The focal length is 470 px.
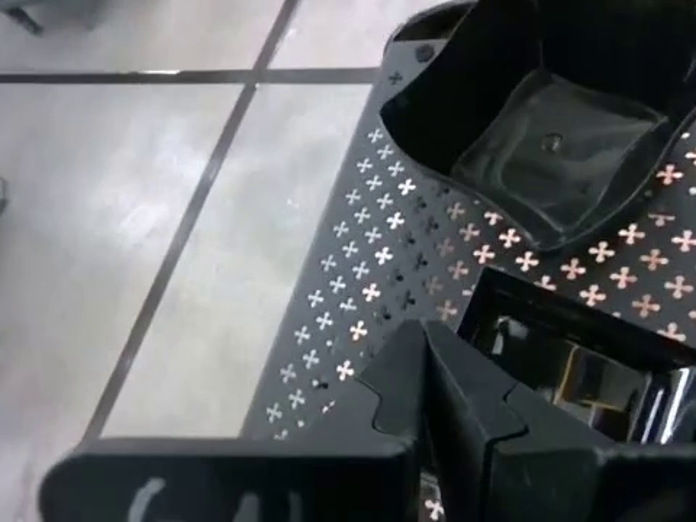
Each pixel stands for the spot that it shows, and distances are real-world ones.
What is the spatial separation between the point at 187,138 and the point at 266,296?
2.717 ft

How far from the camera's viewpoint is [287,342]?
19.6cm

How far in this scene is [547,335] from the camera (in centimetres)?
15.1

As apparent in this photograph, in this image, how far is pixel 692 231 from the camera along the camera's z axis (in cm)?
14.3

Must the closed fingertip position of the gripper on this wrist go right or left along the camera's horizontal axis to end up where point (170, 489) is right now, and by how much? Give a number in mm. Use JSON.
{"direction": "left", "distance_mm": 33}

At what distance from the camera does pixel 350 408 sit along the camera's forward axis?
0.07 m

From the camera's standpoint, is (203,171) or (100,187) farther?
(100,187)

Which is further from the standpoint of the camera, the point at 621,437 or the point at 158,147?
the point at 158,147

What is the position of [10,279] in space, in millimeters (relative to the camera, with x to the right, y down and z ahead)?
(-1392, 76, 2046)

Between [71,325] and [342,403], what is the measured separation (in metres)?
1.97

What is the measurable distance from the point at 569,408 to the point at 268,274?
1.34 m

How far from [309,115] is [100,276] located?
0.97 metres

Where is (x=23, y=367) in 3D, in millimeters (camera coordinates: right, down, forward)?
(-1179, 390, 1796)

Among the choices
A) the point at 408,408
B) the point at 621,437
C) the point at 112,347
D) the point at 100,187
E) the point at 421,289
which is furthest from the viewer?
the point at 100,187

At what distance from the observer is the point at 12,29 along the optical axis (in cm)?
304.1

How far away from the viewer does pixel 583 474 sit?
39 mm

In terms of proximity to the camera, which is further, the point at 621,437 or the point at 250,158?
the point at 250,158

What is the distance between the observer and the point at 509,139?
18.2 cm

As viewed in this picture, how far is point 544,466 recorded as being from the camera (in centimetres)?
4.6

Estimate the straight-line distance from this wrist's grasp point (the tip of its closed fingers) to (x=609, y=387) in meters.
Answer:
0.07

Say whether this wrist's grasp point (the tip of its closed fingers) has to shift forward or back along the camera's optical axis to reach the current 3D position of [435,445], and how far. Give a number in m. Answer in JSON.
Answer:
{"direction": "back", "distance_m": 0.019}

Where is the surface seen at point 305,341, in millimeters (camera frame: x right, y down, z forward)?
(-17, 33, 193)

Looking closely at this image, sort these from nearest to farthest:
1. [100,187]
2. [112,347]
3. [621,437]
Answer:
[621,437], [112,347], [100,187]

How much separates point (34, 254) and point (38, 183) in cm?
39.1

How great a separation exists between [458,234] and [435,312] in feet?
0.11

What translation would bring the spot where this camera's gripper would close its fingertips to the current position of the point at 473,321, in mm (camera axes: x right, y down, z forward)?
(26, 1, 55)

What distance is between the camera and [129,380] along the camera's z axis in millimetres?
1535
